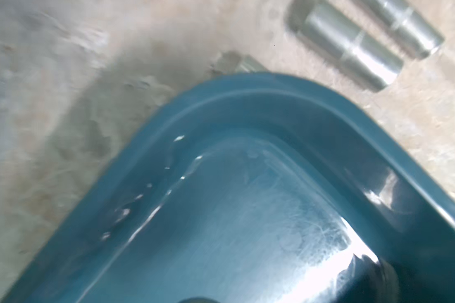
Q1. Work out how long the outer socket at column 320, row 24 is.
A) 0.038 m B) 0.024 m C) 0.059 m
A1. C

